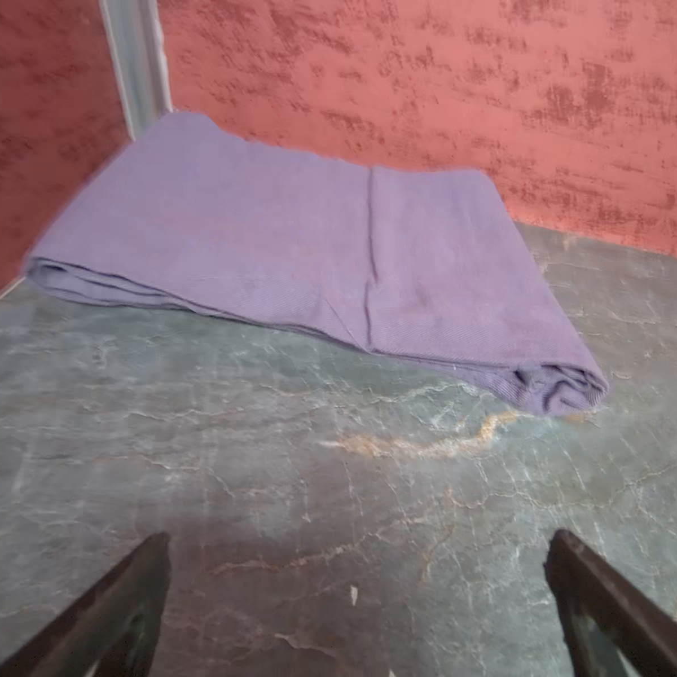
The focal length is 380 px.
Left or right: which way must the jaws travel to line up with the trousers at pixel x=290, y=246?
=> Left
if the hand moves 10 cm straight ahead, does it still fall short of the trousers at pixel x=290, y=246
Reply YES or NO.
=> YES
